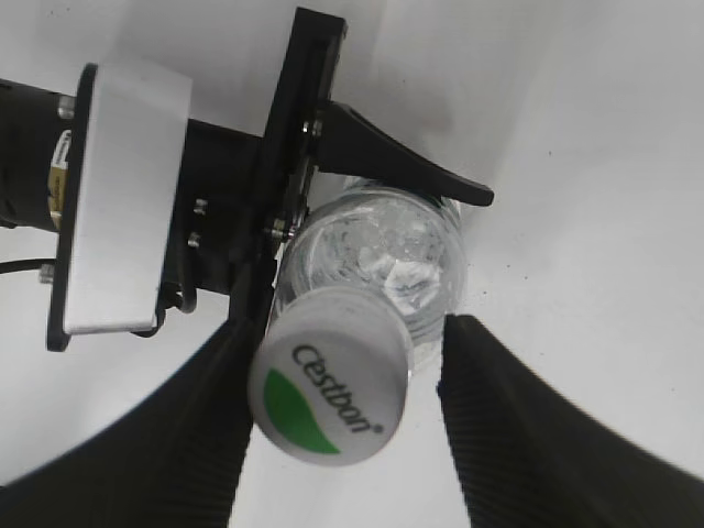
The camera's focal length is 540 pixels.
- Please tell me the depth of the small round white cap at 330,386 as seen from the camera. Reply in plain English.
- Depth: 7.2 cm.
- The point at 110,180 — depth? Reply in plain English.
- Approximately 9.2 cm.
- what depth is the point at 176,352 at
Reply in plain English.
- About 22.3 cm from the camera.
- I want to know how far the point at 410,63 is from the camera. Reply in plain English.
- Close to 17.6 cm.
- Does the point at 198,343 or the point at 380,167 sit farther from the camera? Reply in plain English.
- The point at 198,343 is further away.
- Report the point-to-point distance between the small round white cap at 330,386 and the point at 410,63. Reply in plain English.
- Around 13.2 cm, point to point.
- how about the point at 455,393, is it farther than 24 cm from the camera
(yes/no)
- no
